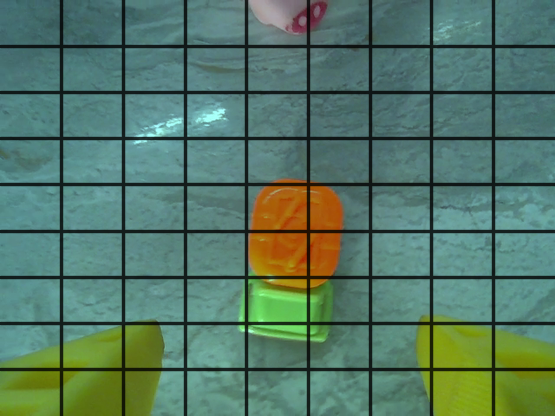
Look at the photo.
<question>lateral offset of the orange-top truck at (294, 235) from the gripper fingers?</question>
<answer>0.2 cm to the right</answer>
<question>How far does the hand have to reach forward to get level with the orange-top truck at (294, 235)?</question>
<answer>1.0 cm</answer>
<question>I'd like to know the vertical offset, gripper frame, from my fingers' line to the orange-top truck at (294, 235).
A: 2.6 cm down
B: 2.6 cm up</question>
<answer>B: 2.6 cm up</answer>
